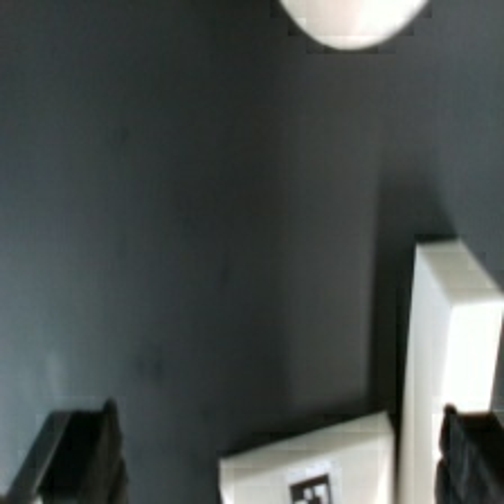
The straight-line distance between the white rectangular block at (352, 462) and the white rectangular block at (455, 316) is 2.6 inches.
